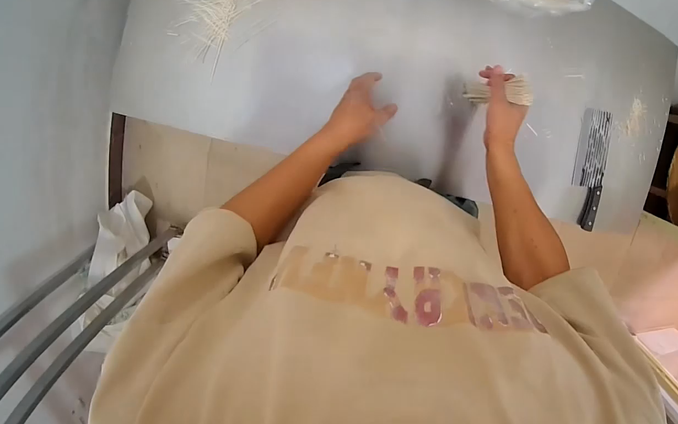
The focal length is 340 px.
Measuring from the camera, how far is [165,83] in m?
0.681

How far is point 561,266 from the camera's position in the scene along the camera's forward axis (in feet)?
1.319

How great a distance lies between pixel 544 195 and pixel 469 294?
1.228 metres

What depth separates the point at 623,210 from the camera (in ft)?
2.208

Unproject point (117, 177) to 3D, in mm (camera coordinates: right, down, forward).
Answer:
(-1168, -135, 1485)

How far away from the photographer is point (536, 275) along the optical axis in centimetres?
40.3

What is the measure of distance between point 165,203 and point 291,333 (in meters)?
1.554

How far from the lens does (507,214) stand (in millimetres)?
447

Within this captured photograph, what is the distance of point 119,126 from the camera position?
1410 millimetres

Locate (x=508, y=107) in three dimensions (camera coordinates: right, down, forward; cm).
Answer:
(25.6, -15.8, 45.4)

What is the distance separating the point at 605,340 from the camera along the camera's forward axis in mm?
240

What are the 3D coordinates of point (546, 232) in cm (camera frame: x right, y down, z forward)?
(29.3, 3.5, 41.8)

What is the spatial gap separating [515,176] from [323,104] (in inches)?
16.76

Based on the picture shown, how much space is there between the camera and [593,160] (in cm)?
63.2

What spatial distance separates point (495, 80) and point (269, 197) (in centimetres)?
38.1

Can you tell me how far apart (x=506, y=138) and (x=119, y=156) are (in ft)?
5.697

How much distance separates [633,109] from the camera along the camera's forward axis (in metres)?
0.572
